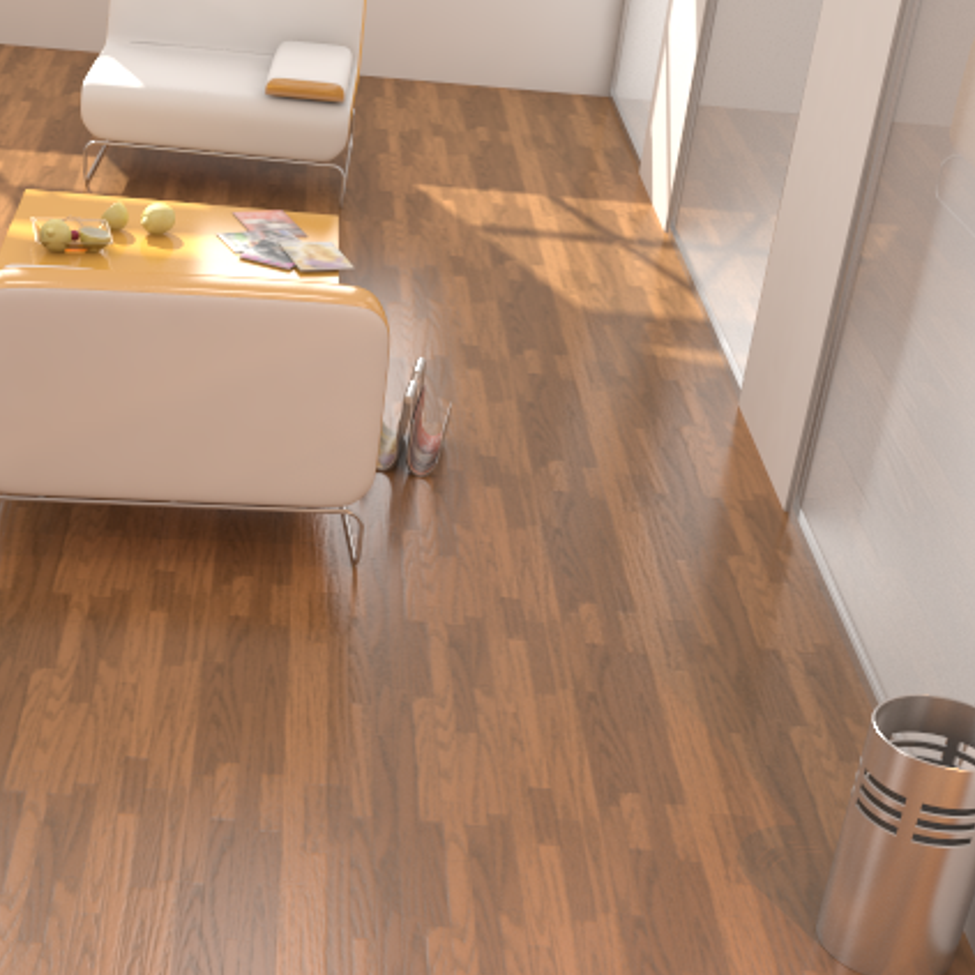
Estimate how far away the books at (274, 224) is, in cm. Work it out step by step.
Edges: (233, 212), (306, 236)
Real size: about 24.2 cm
Size in the image = sqrt((306 - 233)^2 + (236 - 212)^2) = 77 px
Focal length: about 2040 px
Depth = focal length * real size / size in the image = 2040 * 24.2 / 77 = 641.1 cm
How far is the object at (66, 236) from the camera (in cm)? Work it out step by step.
Edges: (34, 235), (112, 234)
Real size: about 23.0 cm
Size in the image = sqrt((112 - 34)^2 + (235 - 234)^2) = 78 px
Depth = focal length * real size / size in the image = 2040 * 23.0 / 78 = 601.5 cm
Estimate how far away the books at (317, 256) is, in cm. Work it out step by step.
Edges: (281, 246), (353, 268)
Real size: about 22.6 cm
Size in the image = sqrt((353 - 281)^2 + (268 - 246)^2) = 75 px
Depth = focal length * real size / size in the image = 2040 * 22.6 / 75 = 614.7 cm
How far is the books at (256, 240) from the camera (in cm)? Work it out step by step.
Edges: (217, 234), (303, 242)
Real size: about 26.4 cm
Size in the image = sqrt((303 - 217)^2 + (242 - 234)^2) = 86 px
Depth = focal length * real size / size in the image = 2040 * 26.4 / 86 = 626.2 cm
